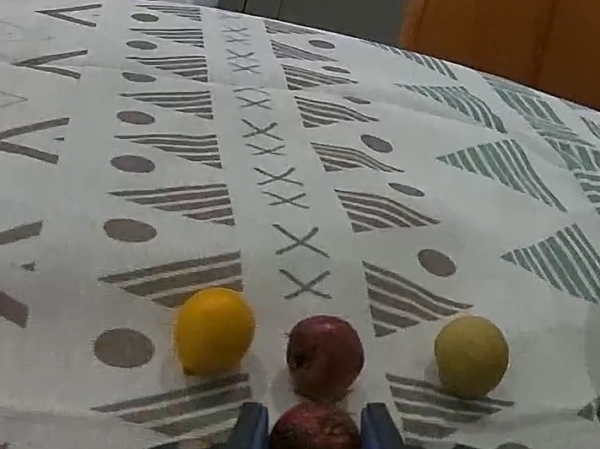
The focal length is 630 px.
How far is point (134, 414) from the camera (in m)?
0.169
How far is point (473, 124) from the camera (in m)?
0.390
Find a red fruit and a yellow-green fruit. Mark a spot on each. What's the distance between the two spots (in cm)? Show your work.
Red fruit: at (326, 355), depth ≈ 18.6 cm
Yellow-green fruit: at (472, 347), depth ≈ 20.4 cm
Difference in the image plane ≈ 4.9 cm
Depth difference = 20.4 − 18.6 = 1.8 cm
Straight-line distance = √(difference in the image plane² + depth difference²) = √(4.9² + 1.8²) = 5.2 cm
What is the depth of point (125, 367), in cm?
17.9
